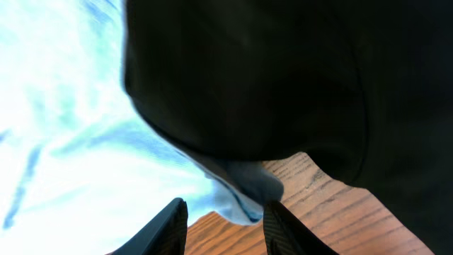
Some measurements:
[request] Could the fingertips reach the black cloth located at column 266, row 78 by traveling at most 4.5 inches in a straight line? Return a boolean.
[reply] True
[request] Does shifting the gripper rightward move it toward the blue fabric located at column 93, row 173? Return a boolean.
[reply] False
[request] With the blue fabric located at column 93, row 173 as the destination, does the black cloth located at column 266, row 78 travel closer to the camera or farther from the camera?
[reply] Farther.
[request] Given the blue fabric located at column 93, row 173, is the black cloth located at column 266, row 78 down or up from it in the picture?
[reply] Up.
